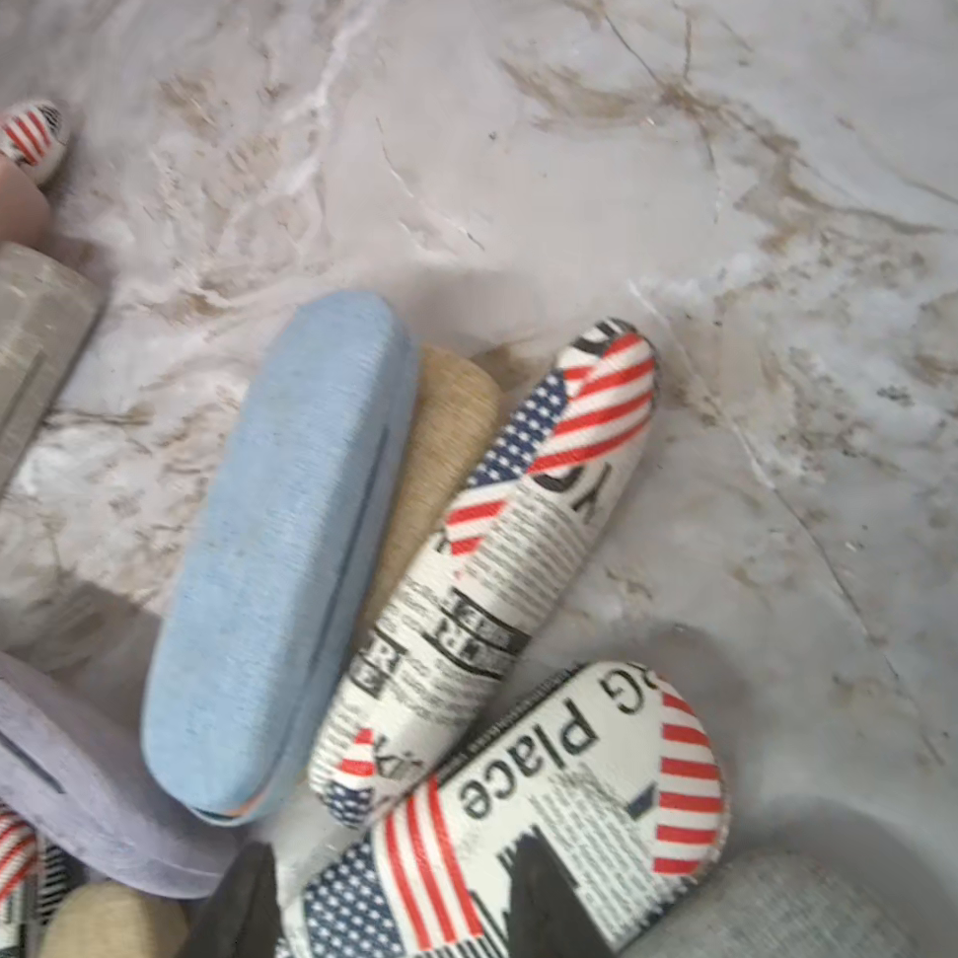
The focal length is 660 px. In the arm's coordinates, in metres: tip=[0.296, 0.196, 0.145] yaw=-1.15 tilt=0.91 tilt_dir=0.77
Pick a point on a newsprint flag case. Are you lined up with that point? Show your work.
Newsprint flag case: at (545, 779)
Spot straight below the gripper: (562, 825)
Offset right in the image ≈ 0.003 m
Offset up in the image ≈ 0.012 m
Image right, in the arm's axes = (cos(yaw), sin(yaw)) = (cos(-1.15), sin(-1.15)) = (0.408, -0.913)
Image up, in the arm's axes = (-sin(yaw), cos(yaw)) = (0.913, 0.408)
Move = offset right · image right + offset up · image up = 0.003 · (0.408, -0.913) + 0.012 · (0.913, 0.408) = (0.012, 0.002) m
Goal = tip + move = (0.296, 0.196) + (0.012, 0.002) = (0.308, 0.198) m
Length of the move = √(0.012² + 0.002²) = 0.012 m
Lined up (within 0.02 m)? 0.012 < 0.02, so yes
